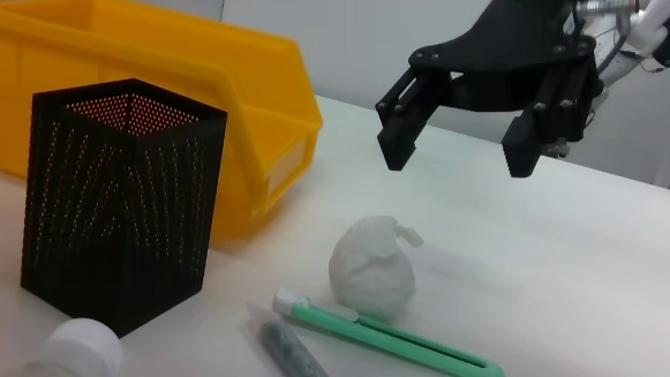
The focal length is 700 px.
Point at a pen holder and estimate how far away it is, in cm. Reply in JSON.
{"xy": [125, 152], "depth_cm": 32.2}
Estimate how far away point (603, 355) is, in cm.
42.5
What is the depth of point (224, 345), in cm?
36.6
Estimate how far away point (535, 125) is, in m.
0.333
